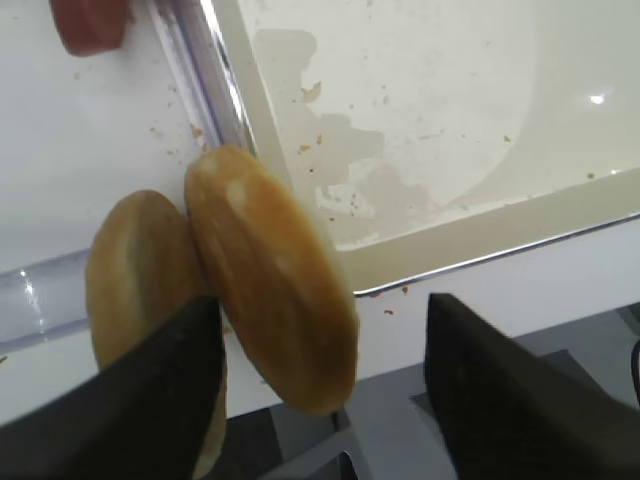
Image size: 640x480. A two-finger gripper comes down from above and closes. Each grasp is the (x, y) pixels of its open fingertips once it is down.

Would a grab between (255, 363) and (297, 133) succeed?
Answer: No

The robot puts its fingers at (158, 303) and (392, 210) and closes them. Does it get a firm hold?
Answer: Yes

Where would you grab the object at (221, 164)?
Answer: [[203, 304], [372, 239]]

